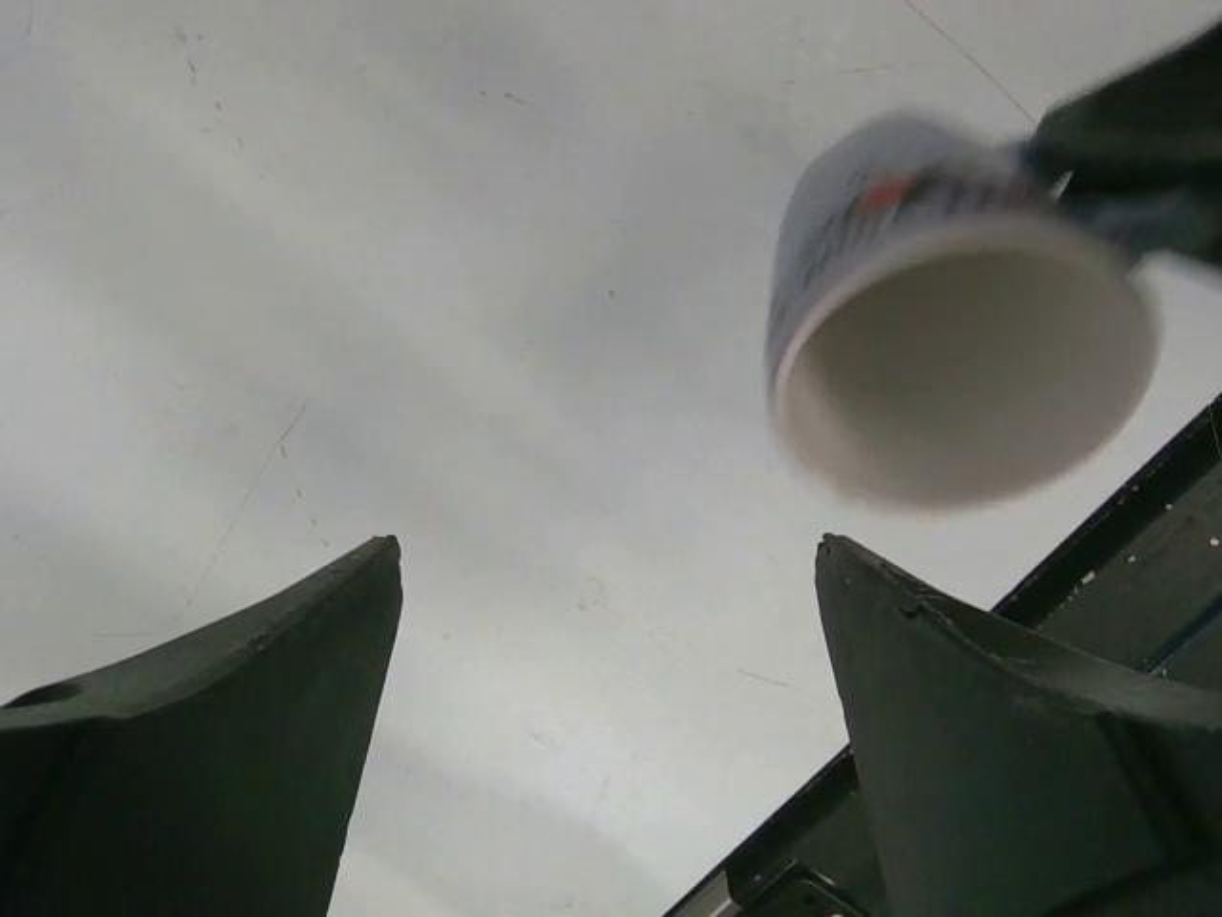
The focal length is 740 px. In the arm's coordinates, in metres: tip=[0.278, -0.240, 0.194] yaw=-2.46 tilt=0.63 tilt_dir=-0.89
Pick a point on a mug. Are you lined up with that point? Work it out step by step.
Mug: pixel (961, 344)
Going straight down, the gripper lands at: (617, 397)
Offset right in the image ≈ 0.079 m
Offset up in the image ≈ 0.039 m
Image right, in the arm's axes = (cos(yaw), sin(yaw)) = (cos(-2.46), sin(-2.46)) = (-0.777, -0.630)
Image up, in the arm's axes = (-sin(yaw), cos(yaw)) = (0.630, -0.777)
Move = offset right × image right + offset up × image up = 0.079 × (-0.777, -0.630) + 0.039 × (0.630, -0.777) = (-0.037, -0.080) m
New position = tip + move = (0.278, -0.240) + (-0.037, -0.080) = (0.241, -0.320) m
Distance to move = √((-0.037)² + (-0.080)²) = 0.088 m
Lined up (within 0.02 m)? 0.088 ≥ 0.02, so no
